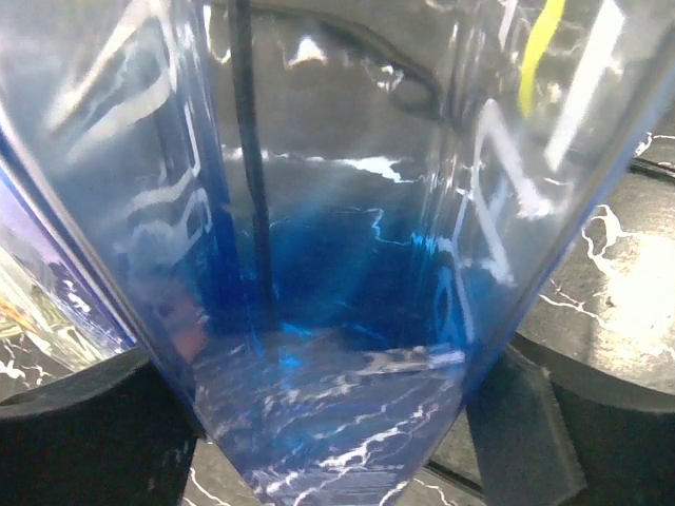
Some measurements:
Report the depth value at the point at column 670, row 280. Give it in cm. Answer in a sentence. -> The camera sees the point at column 670, row 280 at a depth of 22.4 cm.
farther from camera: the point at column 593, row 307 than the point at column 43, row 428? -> Yep
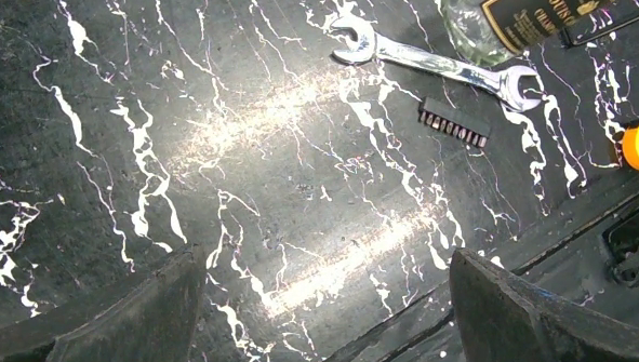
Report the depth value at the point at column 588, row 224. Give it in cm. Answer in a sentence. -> The camera sees the point at column 588, row 224 at a depth of 49.0 cm.
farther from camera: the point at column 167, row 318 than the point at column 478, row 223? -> Nope
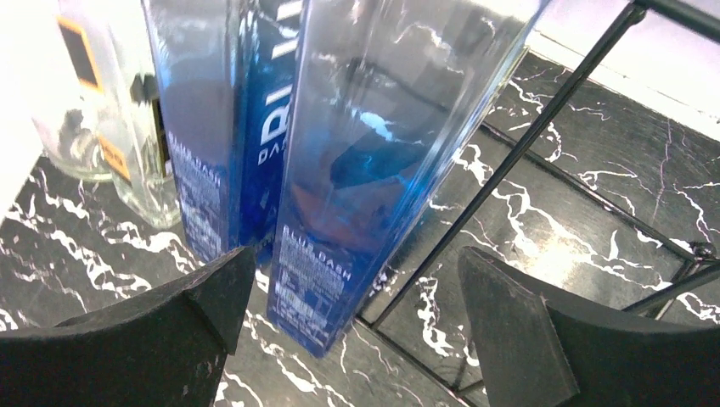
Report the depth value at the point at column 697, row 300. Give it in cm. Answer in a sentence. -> The camera sees the point at column 697, row 300 at a depth of 27.3 cm.
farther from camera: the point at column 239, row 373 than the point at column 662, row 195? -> Yep
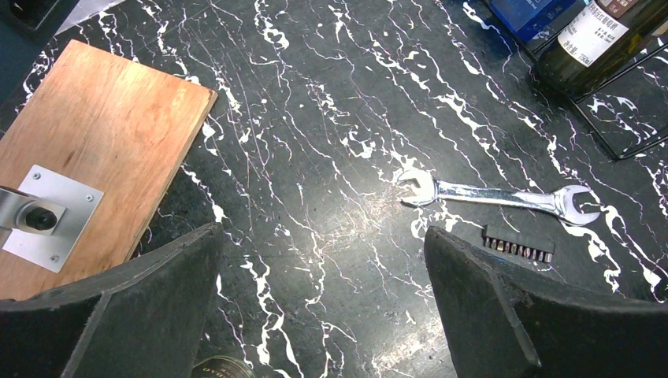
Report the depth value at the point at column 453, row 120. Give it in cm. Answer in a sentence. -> The camera sees the point at column 453, row 120 at a depth of 42.3 cm.
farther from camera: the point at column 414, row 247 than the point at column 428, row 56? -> Nope
